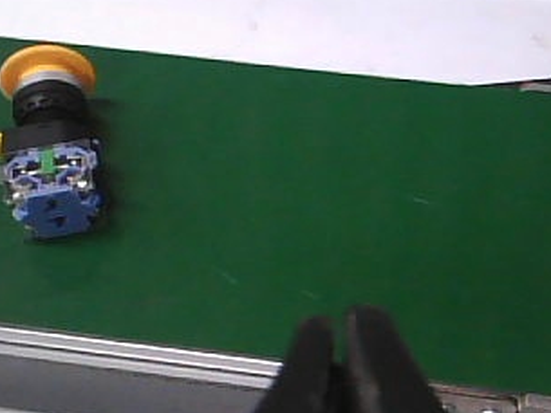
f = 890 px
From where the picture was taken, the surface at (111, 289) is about 33.7 centimetres away.
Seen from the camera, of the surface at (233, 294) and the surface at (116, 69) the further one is the surface at (116, 69).
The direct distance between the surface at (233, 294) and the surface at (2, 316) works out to 8.3 centimetres.
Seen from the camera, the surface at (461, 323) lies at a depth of 32.2 centimetres.
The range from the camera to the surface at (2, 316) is 33.2 centimetres.
